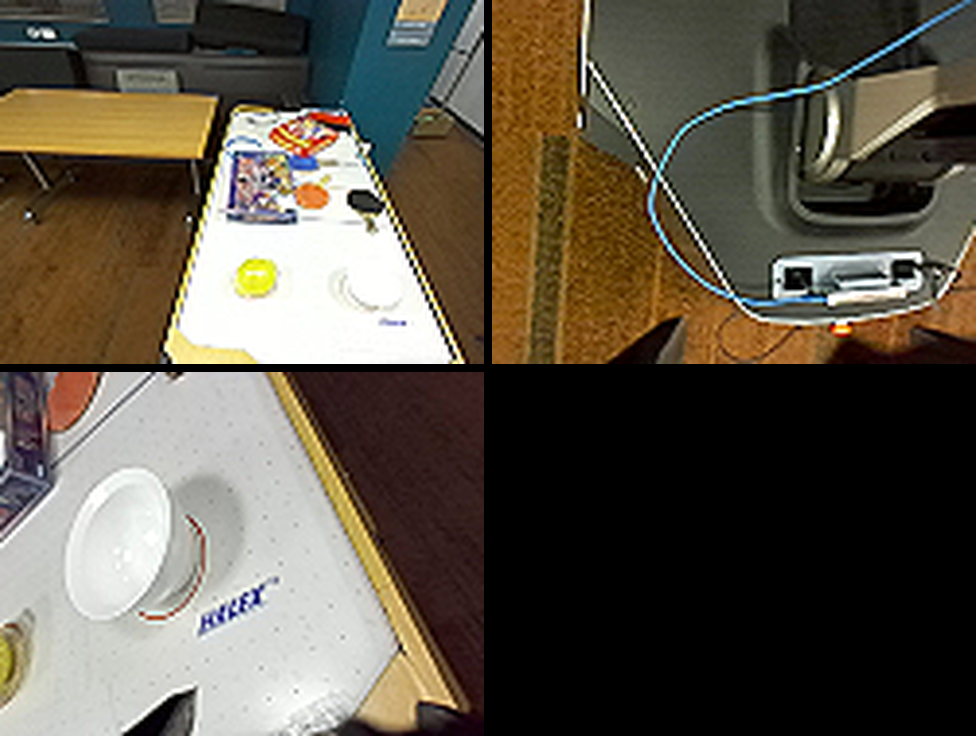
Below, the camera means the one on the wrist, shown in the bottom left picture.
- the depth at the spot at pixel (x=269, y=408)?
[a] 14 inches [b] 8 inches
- a
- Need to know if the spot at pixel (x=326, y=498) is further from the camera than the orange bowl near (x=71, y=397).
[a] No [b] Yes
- a
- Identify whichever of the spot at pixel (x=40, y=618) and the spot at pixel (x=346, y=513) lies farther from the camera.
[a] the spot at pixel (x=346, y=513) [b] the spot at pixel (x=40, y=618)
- b
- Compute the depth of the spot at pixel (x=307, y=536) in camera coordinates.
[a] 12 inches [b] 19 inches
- a
